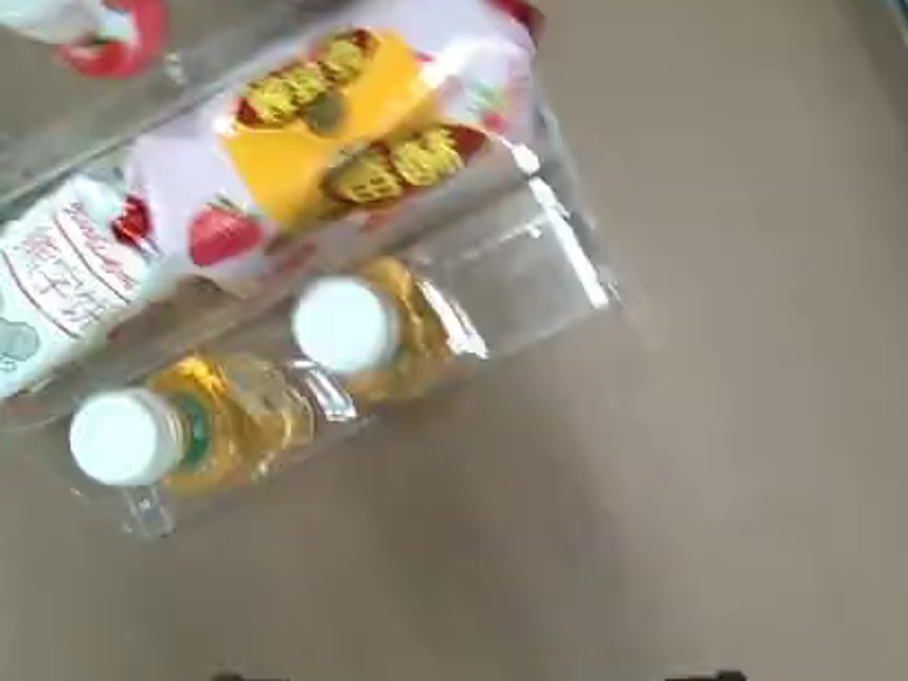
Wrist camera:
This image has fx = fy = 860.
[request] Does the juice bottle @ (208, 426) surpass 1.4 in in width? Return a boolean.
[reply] true
